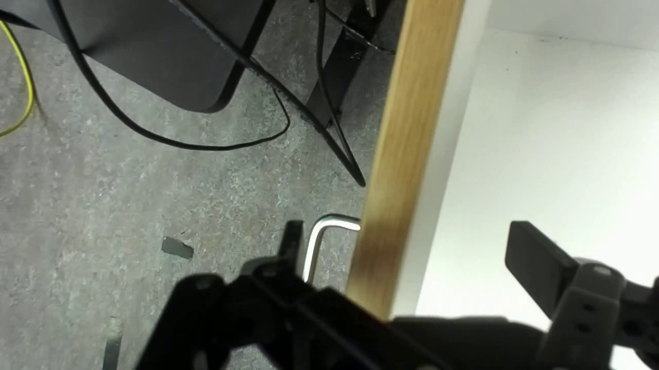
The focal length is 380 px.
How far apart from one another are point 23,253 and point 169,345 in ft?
4.60

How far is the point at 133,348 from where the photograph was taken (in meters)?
1.12

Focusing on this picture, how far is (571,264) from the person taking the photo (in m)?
0.12

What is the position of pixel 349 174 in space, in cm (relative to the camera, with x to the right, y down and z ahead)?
(4.6, -2.7, 94.6)

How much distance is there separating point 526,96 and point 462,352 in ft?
0.66

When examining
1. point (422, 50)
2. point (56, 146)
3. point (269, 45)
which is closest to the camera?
point (422, 50)

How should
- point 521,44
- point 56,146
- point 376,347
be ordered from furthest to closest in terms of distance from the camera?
point 56,146 → point 521,44 → point 376,347

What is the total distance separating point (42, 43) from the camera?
1.06 m

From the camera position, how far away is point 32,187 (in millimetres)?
1119

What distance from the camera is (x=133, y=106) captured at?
1023 millimetres

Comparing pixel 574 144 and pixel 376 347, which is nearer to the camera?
pixel 376 347

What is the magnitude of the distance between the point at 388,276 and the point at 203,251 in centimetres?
99.3

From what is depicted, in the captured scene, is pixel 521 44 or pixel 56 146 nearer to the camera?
pixel 521 44

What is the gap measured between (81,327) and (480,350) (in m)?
1.37

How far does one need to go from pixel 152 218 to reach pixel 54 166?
1.123 feet

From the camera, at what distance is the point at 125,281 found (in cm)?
109.1

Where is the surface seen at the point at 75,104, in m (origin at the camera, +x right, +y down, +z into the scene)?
(-0.717, -0.228, 1.061)

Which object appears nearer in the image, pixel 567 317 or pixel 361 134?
pixel 567 317

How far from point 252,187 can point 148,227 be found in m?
0.33

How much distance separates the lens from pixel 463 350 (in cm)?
8.6

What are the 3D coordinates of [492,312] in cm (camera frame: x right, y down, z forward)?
(11.0, 8.6, 25.7)

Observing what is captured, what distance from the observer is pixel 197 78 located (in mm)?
210

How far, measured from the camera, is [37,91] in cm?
108.2
